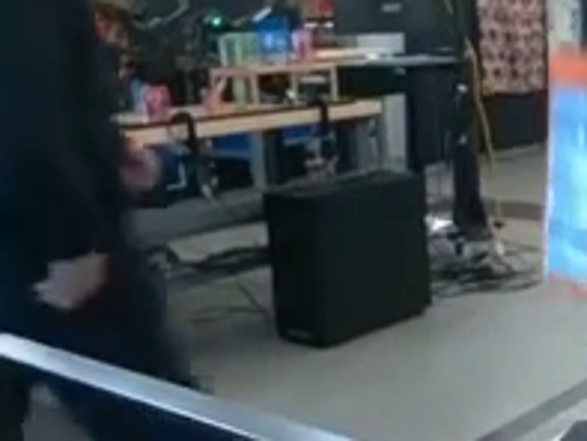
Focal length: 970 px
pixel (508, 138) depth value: 248.7 inches
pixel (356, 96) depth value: 173.3 inches
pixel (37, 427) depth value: 128.9 inches
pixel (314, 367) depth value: 138.4 inches
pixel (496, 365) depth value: 130.8 inches
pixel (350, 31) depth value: 175.6 inches
